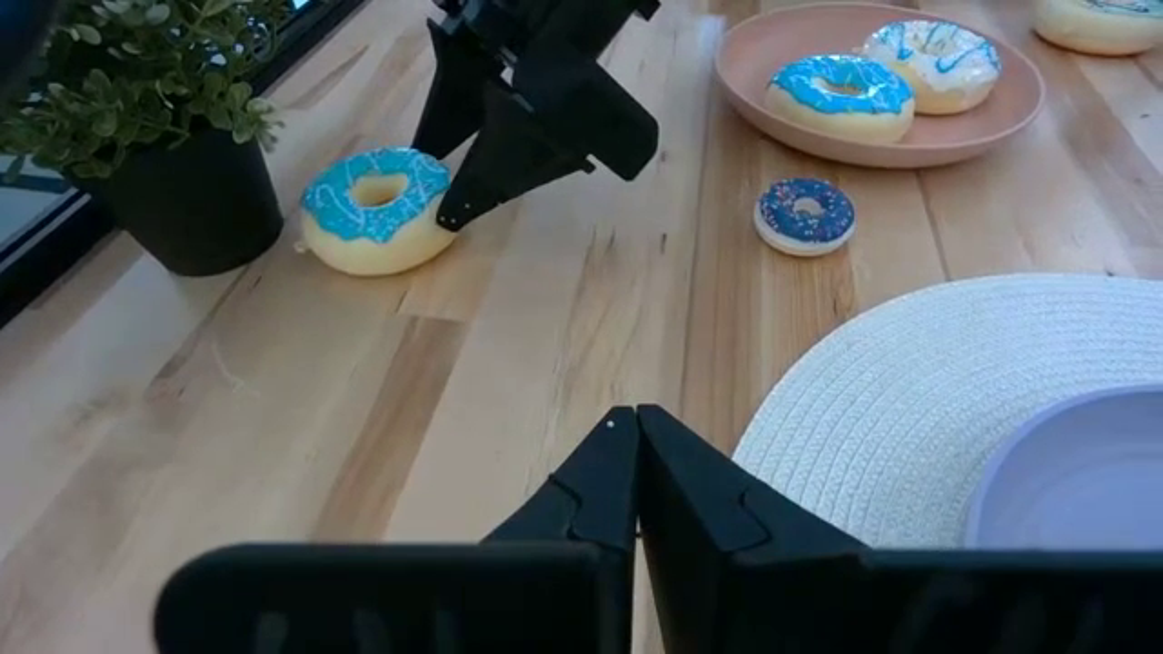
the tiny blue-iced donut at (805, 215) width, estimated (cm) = 4.8
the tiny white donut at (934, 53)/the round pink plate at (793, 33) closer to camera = tiny white donut
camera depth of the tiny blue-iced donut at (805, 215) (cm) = 29.0
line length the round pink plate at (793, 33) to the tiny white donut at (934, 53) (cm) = 10.3
